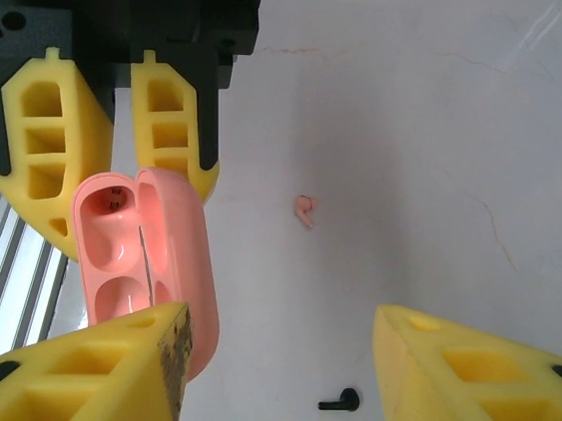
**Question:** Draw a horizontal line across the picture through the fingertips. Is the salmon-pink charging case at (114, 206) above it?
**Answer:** yes

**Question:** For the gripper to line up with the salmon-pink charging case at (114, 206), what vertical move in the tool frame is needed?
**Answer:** up: 0.013 m

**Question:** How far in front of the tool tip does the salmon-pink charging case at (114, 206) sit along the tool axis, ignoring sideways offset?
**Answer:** 0.032 m

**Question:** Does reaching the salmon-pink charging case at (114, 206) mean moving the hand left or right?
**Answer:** left

